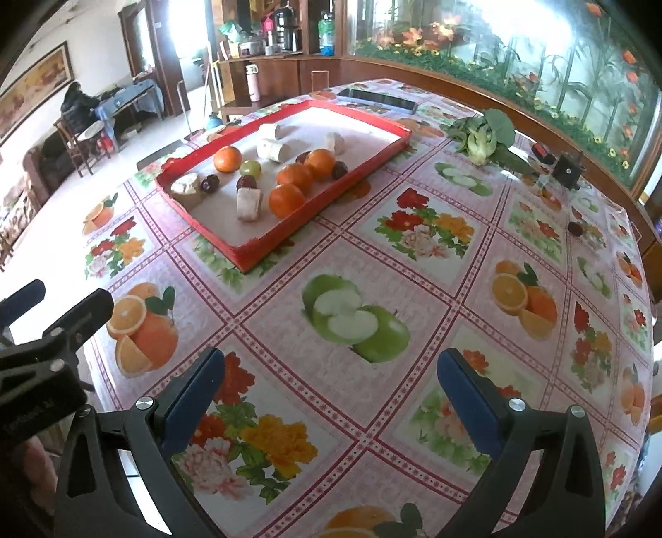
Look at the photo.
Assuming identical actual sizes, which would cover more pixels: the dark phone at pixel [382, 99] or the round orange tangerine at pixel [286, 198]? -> the round orange tangerine
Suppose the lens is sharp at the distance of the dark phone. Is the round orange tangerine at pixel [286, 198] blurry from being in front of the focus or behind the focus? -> in front of the focus
